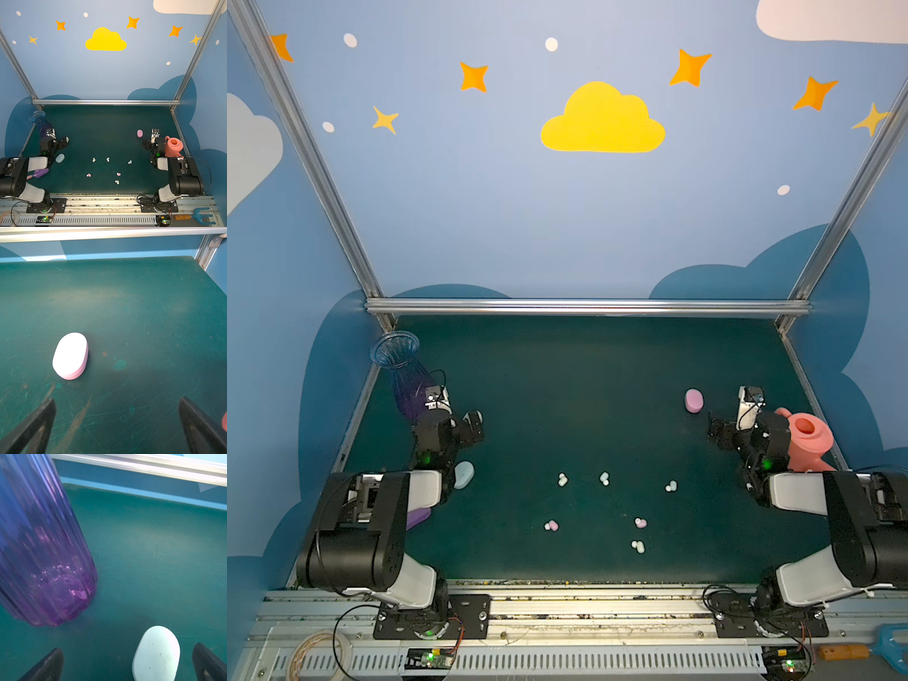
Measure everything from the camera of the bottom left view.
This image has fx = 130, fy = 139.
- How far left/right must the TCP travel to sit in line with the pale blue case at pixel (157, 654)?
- 3.1 cm to the right
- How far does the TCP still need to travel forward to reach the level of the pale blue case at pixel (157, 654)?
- 1.8 cm
